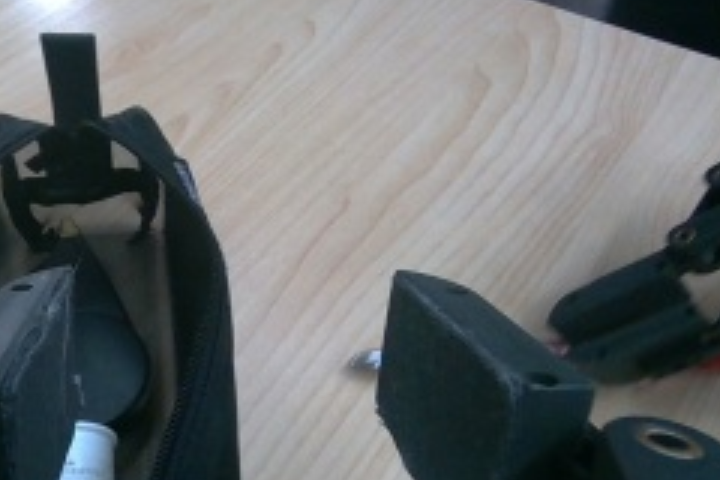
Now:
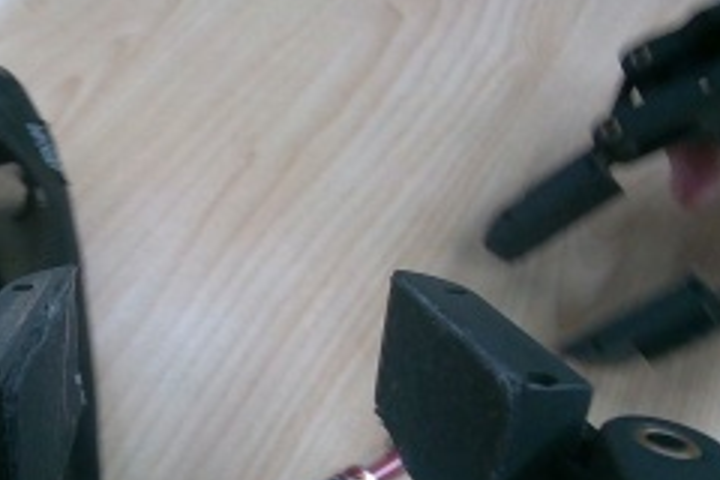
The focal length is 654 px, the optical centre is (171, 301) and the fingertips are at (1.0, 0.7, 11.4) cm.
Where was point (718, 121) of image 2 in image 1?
out of view
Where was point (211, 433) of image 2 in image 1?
[305, 454]
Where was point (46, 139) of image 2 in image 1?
[188, 176]
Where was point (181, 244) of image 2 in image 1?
[280, 279]
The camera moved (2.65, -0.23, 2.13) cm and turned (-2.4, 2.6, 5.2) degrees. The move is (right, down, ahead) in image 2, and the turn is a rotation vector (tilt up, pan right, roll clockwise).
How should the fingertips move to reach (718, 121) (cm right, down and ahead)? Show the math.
Match in image 1: out of view, so can't triangulate
Depth ≈ 18.5 cm
Right of the camera ≈ 15.7 cm
Down from the camera ≈ -5.1 cm
From the fingertips = (right, down, depth) - fingertips = (15.7, -5.1, 18.5) - (1.0, 0.7, 11.4) = (14.7, -5.8, 7.1) cm
Would the fingertips close on that exact spot? no
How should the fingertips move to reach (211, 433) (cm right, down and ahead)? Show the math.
Match in image 1: (305, 454)
Lens distortion: small
Without the rotation = (305, 454) rotated by (2.4, -2.6, -5.2) degrees = (285, 413)
Parallax in x = 285 - 211 = 74 px
Pixels from centre = 285 - 171 = 114 px
Depth = (focal length · move right - pixels from centre · move ahead) / parallax = (654 · 2.65 - 114 · 2.13) / 74 = (1733.1 - 242.82) / 74 = 1490.28 / 74 = 20.1 cm
Right of the camera = (x - centre x) · depth / focal length = (211 - 171) · 20.1 / 654 = 1.2 cm
Down from the camera = (y - centre y) · depth / focal length = (433 - 301) · 20.1 / 654 = 4.1 cm
From the fingertips = (right, down, depth) - fingertips = (1.2, 4.1, 20.1) - (1.0, 0.7, 11.4) = (0.2, 3.4, 8.7) cm
Would the fingertips close on that exact spot? no
